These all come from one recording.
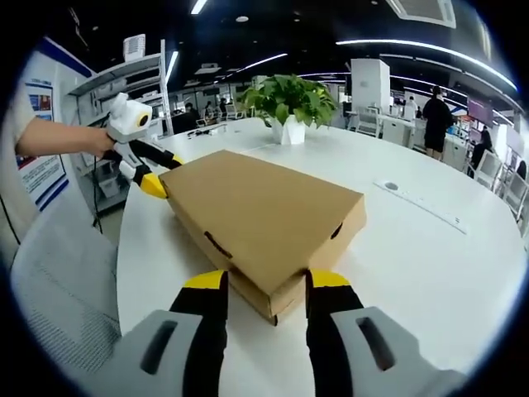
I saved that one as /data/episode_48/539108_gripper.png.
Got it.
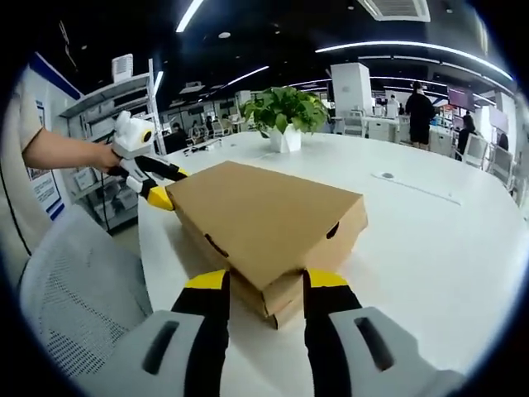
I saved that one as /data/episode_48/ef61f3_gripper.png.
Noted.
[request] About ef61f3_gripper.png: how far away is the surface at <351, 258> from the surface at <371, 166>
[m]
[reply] 0.408
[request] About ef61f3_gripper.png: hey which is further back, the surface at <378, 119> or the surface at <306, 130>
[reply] surface at <378, 119>
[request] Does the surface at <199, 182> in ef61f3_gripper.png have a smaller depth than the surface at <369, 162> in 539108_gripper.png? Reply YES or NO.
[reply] YES.
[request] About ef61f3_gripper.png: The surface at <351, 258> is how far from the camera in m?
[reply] 0.206
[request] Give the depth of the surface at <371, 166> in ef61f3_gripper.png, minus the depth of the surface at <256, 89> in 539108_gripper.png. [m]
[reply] -0.112
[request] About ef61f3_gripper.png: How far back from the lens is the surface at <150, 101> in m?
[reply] 1.662
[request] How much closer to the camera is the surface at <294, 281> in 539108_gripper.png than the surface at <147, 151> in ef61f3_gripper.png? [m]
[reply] 0.177
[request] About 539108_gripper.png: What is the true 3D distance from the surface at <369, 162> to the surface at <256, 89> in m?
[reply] 0.501
